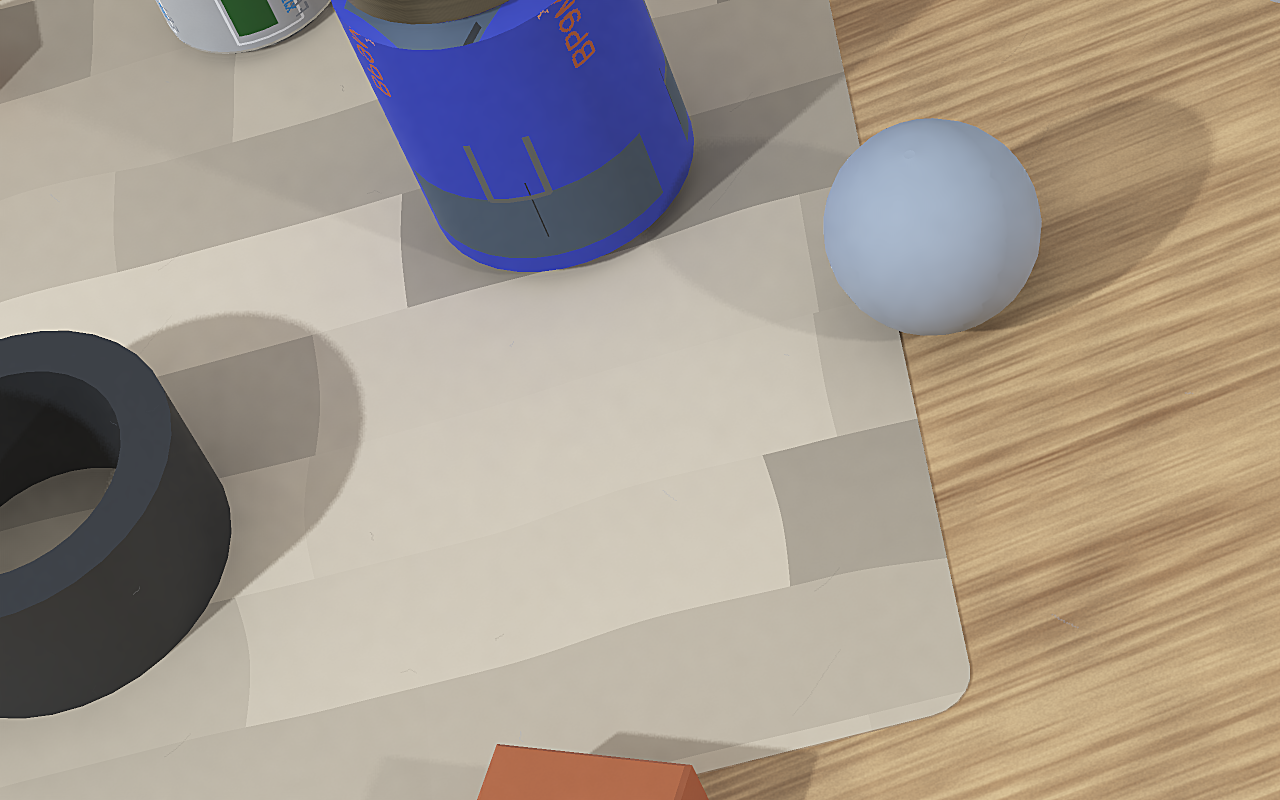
Q1. Is the spot at pixel <167, 319> nearer to the point the photo was taken from than the ball @ <932, 227>?
[A] Yes
[B] No
A1. [B]

Q2. Is the gap between the camera and the spot at pixel <136, 397> smaller than 70 inches?
[A] Yes
[B] No
A2. [A]

Q3. the depth at the spot at pixel <62, 642>?
[A] 37.1 inches
[B] 15.2 inches
[C] 23.7 inches
[D] 57.9 inches
A3. [A]

Q4. Where along the depth axis is the spot at pixel <1225, 677>, counting from the camera?
[A] 34.0 inches
[B] 70.1 inches
A4. [A]

Q5. The spot at pixel <123, 492> closer than 70 inches to the lens?
[A] No
[B] Yes
A5. [B]

Q6. what is distance of the spot at pixel <1007, 714> to the camera
[A] 73.6 inches
[B] 34.5 inches
A6. [B]

